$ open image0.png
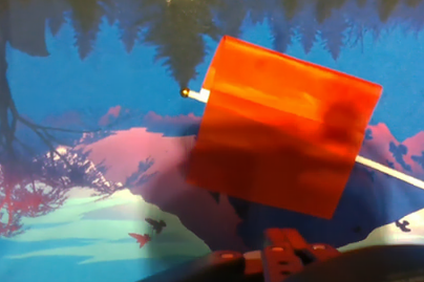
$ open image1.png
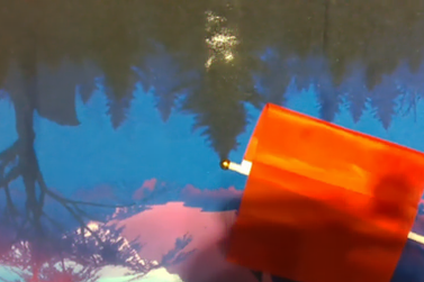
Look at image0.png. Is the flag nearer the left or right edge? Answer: right
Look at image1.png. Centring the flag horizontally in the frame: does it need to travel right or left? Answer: left
